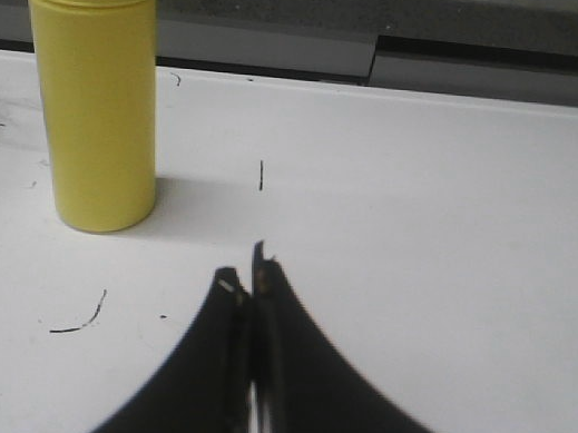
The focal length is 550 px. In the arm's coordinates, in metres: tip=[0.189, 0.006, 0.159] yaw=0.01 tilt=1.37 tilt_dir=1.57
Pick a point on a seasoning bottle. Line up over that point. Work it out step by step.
Seasoning bottle: pixel (98, 81)
Where the gripper would land: below the image
Error right in the image ≈ -0.074 m
Error up in the image ≈ 0.172 m
Image right, in the arm's axes = (cos(yaw), sin(yaw)) = (cos(0.01), sin(0.01)) = (1.000, 0.010)
Image up, in the arm's axes = (-sin(yaw), cos(yaw)) = (-0.010, 1.000)
Move = error right × image right + error up × image up = -0.074 × (1.000, 0.010) + 0.172 × (-0.010, 1.000) = (-0.076, 0.171) m
Target = tip + move = (0.189, 0.006) + (-0.076, 0.171) = (0.113, 0.177) m
Length of the move = √((-0.076)² + 0.171²) = 0.187 m
Lined up to begin with (within 0.02 m)? 0.187 ≥ 0.02, so no
